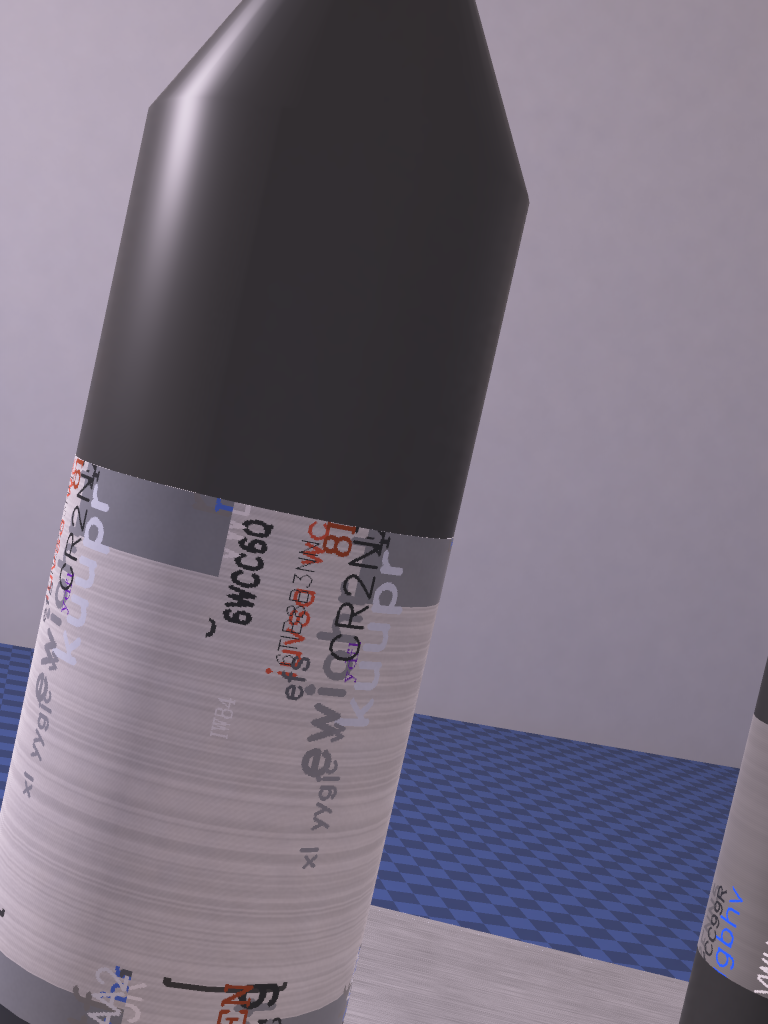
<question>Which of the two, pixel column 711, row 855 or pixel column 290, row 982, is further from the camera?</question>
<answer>Pixel column 711, row 855.</answer>
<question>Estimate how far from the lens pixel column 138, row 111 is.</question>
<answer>About 262 cm.</answer>
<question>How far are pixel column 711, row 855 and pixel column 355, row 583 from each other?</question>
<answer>About 214 cm.</answer>
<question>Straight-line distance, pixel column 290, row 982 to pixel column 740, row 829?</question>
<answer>About 17 cm.</answer>
